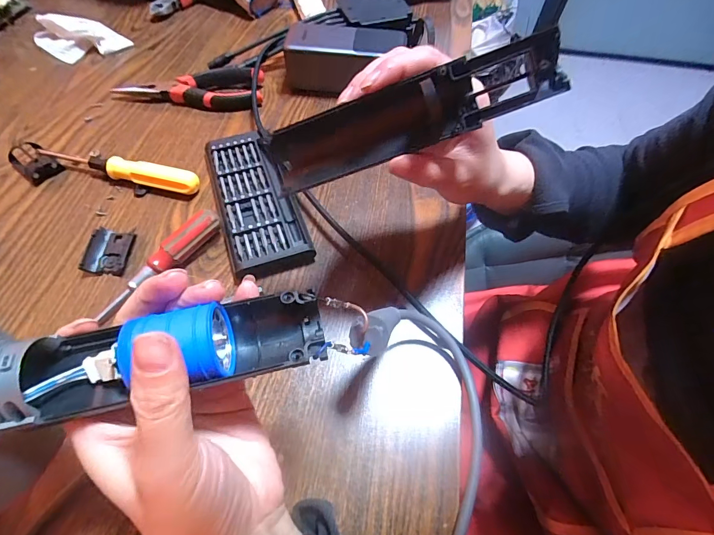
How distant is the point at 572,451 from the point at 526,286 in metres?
0.243

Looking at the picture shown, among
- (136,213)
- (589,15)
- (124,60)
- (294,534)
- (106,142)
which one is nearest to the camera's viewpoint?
(294,534)

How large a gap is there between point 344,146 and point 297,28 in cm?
27.4

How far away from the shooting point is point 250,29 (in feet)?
1.641

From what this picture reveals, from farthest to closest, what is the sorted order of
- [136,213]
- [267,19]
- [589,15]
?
[589,15], [267,19], [136,213]

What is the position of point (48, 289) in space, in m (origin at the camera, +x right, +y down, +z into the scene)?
(-0.240, 0.017, 0.296)

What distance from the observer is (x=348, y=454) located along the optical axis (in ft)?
0.801

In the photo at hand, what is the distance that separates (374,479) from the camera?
23.8 centimetres

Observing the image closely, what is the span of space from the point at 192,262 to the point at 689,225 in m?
0.344

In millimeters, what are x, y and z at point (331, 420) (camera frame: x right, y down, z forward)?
(-17, 102, 254)

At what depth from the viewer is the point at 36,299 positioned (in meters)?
0.292

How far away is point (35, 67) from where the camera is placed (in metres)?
0.442

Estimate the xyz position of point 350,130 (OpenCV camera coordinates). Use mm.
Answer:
(-4, -76, 213)

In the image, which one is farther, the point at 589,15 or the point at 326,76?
the point at 589,15

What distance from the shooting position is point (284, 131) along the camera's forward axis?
211 millimetres

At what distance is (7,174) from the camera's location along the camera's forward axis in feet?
1.165

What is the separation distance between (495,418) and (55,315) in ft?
1.393

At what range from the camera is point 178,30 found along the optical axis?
1.606ft

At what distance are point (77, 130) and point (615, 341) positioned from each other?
509mm

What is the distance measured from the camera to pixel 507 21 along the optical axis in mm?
1334

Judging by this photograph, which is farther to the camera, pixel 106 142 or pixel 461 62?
pixel 106 142

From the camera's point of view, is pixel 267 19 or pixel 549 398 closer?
pixel 549 398

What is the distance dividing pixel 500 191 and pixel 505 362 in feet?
0.799
